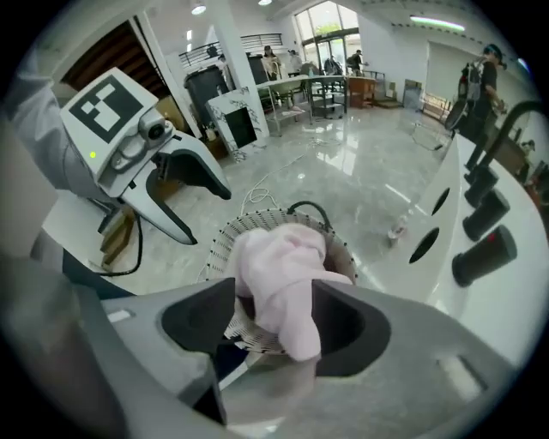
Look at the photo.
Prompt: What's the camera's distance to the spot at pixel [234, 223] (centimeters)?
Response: 45

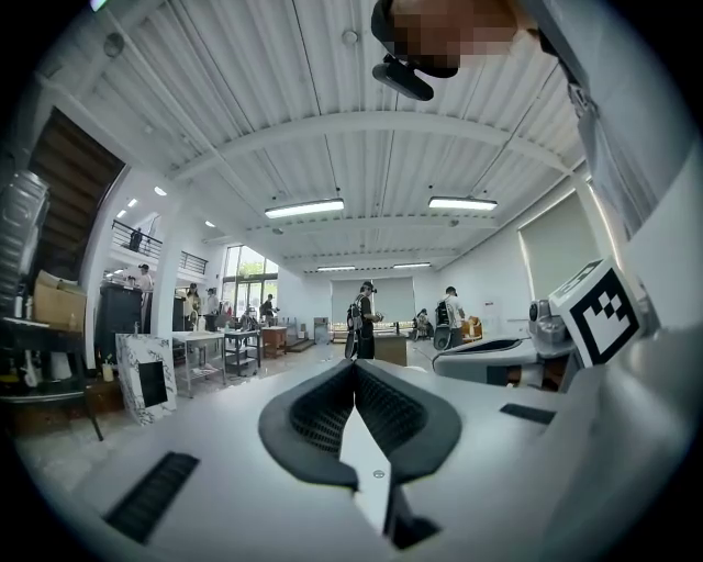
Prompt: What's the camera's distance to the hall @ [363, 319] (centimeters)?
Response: 260

